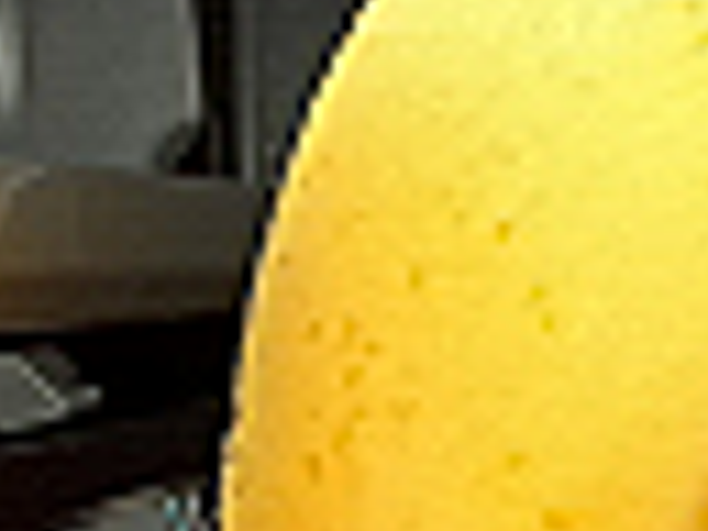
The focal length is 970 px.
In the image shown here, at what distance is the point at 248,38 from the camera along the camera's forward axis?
21.10 inches

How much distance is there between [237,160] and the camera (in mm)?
521

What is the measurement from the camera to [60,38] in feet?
1.851

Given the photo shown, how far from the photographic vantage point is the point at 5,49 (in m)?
0.585

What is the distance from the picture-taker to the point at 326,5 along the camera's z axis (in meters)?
0.514

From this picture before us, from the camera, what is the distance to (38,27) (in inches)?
22.61
